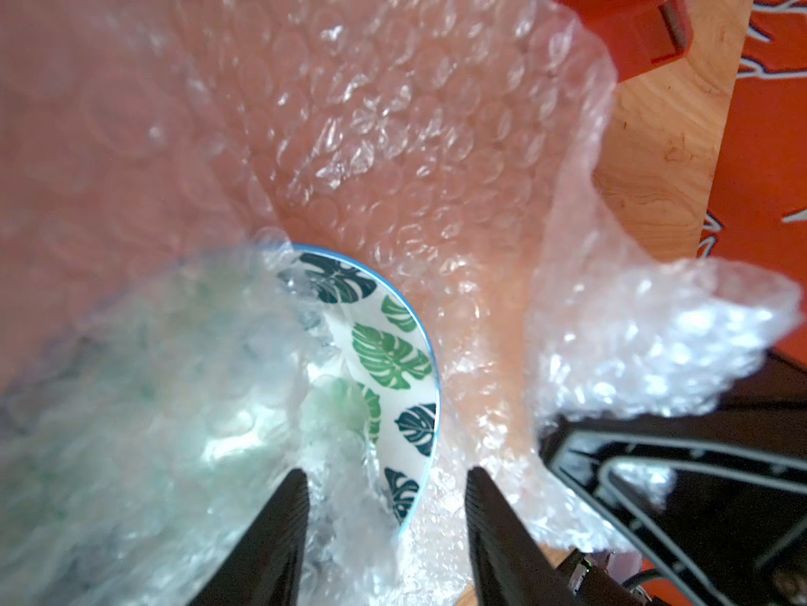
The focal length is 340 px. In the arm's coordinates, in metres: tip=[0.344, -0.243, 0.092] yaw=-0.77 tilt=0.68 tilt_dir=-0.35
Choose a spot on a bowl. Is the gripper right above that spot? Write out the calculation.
Bowl: pixel (396, 357)
Where the gripper would land: (288, 392)
Offset right in the image ≈ 0.045 m
Offset up in the image ≈ 0.011 m
Image right, in the arm's axes = (cos(yaw), sin(yaw)) = (cos(-0.77), sin(-0.77)) = (0.718, -0.696)
Image up, in the arm's axes = (-sin(yaw), cos(yaw)) = (0.696, 0.718)
Move = offset right × image right + offset up × image up = 0.045 × (0.718, -0.696) + 0.011 × (0.696, 0.718) = (0.040, -0.023) m
Target = tip + move = (0.344, -0.243) + (0.040, -0.023) = (0.384, -0.266) m
Length of the move = √(0.040² + (-0.023)²) = 0.046 m
Lined up (within 0.02 m)? 0.046 ≥ 0.02, so no
